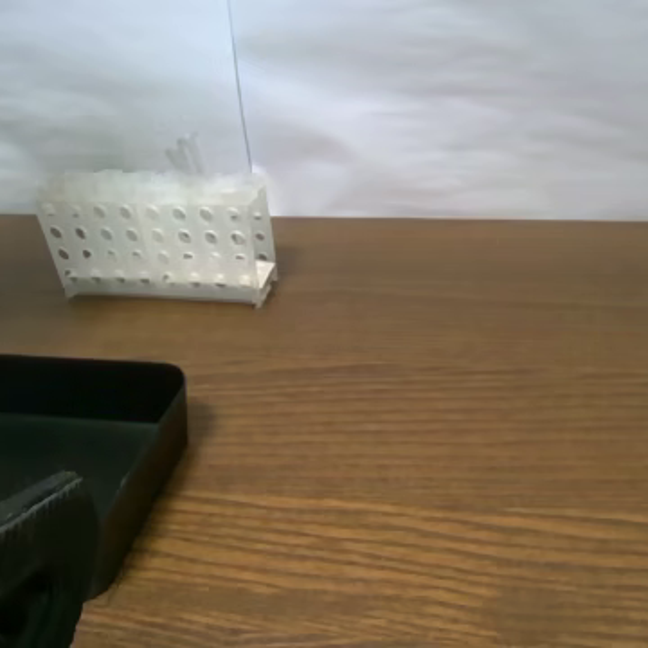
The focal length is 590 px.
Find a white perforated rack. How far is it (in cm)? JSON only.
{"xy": [155, 234], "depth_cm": 46.1}
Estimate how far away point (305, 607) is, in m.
0.263
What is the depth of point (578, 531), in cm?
29.4
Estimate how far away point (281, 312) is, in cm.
47.8
